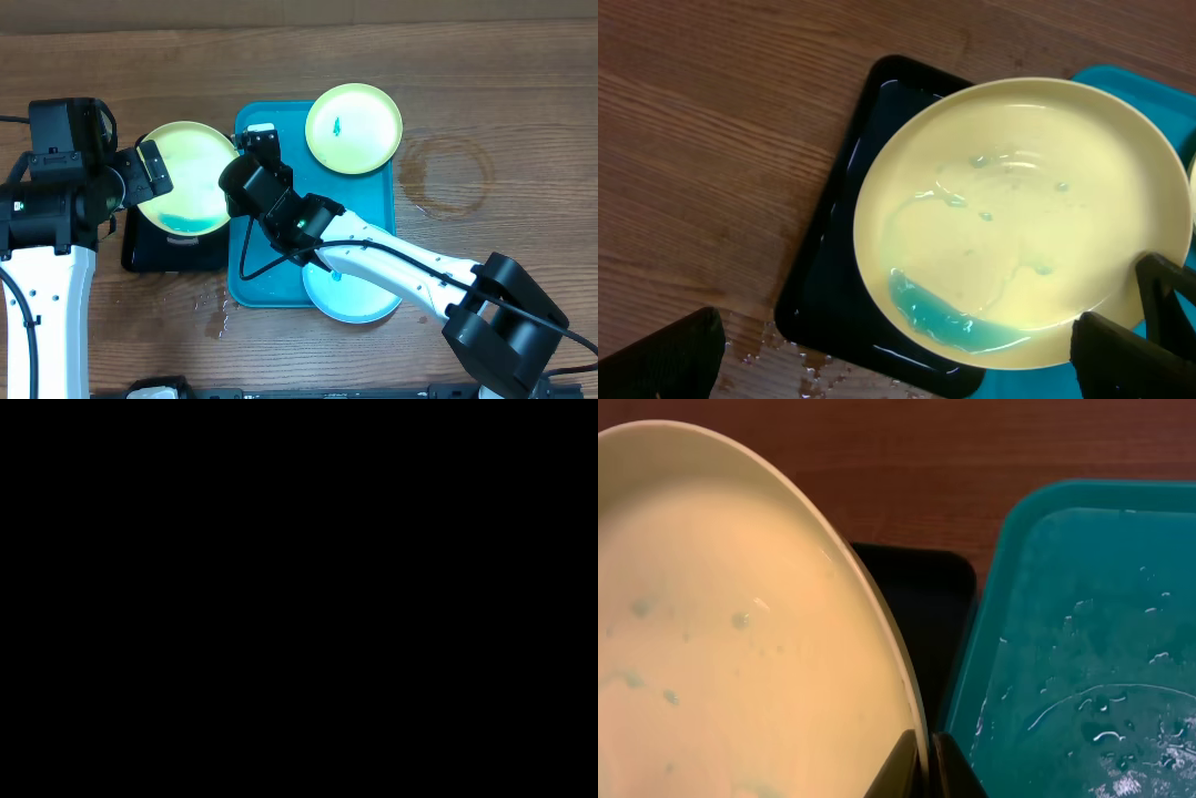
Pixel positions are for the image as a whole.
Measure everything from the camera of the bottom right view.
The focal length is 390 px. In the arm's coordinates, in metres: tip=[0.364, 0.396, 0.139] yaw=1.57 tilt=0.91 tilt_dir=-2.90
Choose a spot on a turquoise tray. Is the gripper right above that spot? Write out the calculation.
Turquoise tray: at (1119, 638)
Spot straight below the gripper: (1000, 777)
Gap right in the image ≈ 0.077 m
Gap up in the image ≈ 0.076 m
Image right, in the arm's axes = (cos(yaw), sin(yaw)) = (cos(1.57), sin(1.57)) = (0.001, 1.000)
Image up, in the arm's axes = (-sin(yaw), cos(yaw)) = (-1.000, 0.001)
Move = gap right × image right + gap up × image up = 0.077 × (0.001, 1.000) + 0.076 × (-1.000, 0.001) = (-0.076, 0.077) m
Goal = tip + move = (0.364, 0.396) + (-0.076, 0.077) = (0.288, 0.473) m
Length of the move = √((-0.076)² + 0.077²) = 0.108 m
Lined up (within 0.02 m)? 0.108 ≥ 0.02, so no
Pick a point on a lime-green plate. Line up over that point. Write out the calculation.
Lime-green plate: at (705, 638)
Spot straight below the gripper: (1000, 777)
Gap right in the image ≈ -0.076 m
Gap up in the image ≈ 0.037 m
Image right, in the arm's axes = (cos(yaw), sin(yaw)) = (cos(1.57), sin(1.57)) = (0.001, 1.000)
Image up, in the arm's axes = (-sin(yaw), cos(yaw)) = (-1.000, 0.001)
Move = gap right × image right + gap up × image up = -0.076 × (0.001, 1.000) + 0.037 × (-1.000, 0.001) = (-0.037, -0.076) m
Goal = tip + move = (0.364, 0.396) + (-0.037, -0.076) = (0.327, 0.320) m
Length of the move = √((-0.037)² + (-0.076)²) = 0.085 m
Lined up before the move (within 0.02 m)? 0.085 ≥ 0.02, so no
